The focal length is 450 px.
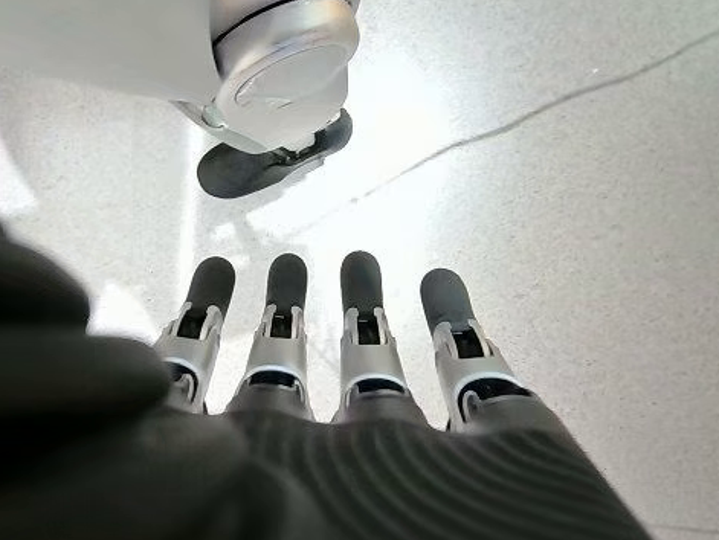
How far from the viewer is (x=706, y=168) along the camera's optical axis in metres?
0.57

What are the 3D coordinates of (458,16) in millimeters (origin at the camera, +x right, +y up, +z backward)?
(106, 278, -525)

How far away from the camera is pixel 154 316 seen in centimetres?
53.4

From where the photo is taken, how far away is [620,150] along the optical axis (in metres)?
0.56

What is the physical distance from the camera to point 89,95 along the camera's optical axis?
49.4 cm

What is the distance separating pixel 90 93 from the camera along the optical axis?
0.49m

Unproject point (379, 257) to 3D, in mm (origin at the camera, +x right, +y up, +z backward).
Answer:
(23, 16, -550)

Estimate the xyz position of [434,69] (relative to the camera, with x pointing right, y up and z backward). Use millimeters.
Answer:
(81, 223, -528)

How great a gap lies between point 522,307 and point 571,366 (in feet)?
0.31

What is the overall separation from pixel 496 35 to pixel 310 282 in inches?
13.42

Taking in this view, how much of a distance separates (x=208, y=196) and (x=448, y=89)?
297 mm

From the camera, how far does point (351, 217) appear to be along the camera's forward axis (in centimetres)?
54.0

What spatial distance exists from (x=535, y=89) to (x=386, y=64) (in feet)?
0.54

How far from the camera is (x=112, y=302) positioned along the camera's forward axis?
527mm

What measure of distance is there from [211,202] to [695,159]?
1.786 feet

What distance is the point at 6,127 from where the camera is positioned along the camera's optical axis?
47.7cm

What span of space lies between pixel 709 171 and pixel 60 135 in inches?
29.12

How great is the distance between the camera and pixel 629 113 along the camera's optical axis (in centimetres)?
55.7
